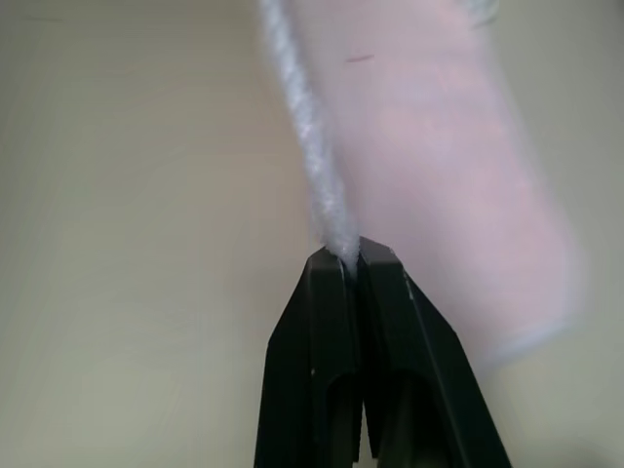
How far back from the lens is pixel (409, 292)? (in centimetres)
Approximately 6.8cm.
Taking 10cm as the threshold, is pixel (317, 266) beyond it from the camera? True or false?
False.
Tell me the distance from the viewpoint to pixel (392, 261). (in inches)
Approximately 2.9in.
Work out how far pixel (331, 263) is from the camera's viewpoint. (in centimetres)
Approximately 7.6cm.
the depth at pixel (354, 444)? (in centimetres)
Approximately 6.4cm.
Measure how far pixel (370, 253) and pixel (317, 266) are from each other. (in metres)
Approximately 0.012m.
